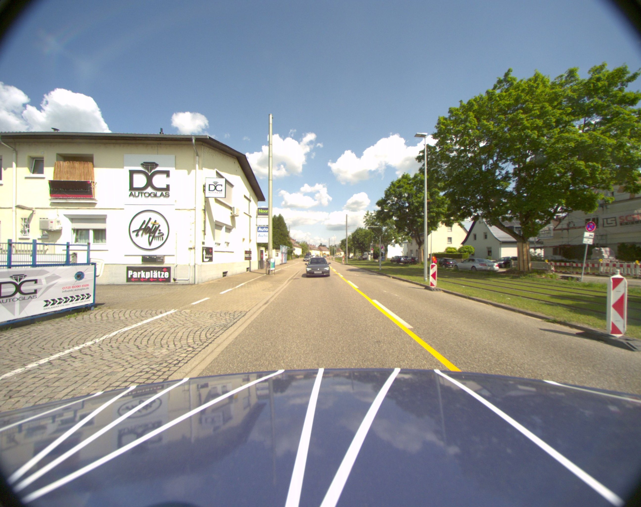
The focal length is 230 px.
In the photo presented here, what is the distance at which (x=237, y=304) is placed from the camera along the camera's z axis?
7.73m

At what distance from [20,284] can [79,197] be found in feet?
30.5

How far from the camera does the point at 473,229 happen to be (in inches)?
1648

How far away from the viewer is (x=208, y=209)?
12.1m

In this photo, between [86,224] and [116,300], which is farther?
[86,224]

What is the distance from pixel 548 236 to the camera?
27368 mm

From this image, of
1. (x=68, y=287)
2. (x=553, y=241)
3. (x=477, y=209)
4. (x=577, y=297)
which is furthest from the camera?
(x=553, y=241)

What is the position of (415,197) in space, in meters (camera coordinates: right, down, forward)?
(13.10, -8.14, 31.35)

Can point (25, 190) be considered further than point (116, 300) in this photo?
Yes

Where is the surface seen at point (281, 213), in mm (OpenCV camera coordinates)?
(-12007, -12611, 66191)

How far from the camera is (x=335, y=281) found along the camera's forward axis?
13997mm

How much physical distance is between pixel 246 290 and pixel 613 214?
1314 inches

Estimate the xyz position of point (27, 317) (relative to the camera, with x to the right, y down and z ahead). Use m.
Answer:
(-6.12, 1.28, 4.67)

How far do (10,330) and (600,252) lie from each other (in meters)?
34.5

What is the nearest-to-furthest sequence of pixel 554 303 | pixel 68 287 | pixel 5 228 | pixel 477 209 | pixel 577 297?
1. pixel 68 287
2. pixel 554 303
3. pixel 577 297
4. pixel 5 228
5. pixel 477 209

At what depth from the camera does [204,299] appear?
8526 mm

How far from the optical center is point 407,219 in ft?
124

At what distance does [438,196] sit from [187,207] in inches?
1182

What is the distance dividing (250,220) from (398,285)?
1366cm

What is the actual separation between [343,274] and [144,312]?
536 inches

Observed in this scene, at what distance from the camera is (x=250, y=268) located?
64.4 ft

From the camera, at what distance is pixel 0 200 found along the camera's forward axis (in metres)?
11.1

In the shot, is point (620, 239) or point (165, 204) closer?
point (165, 204)
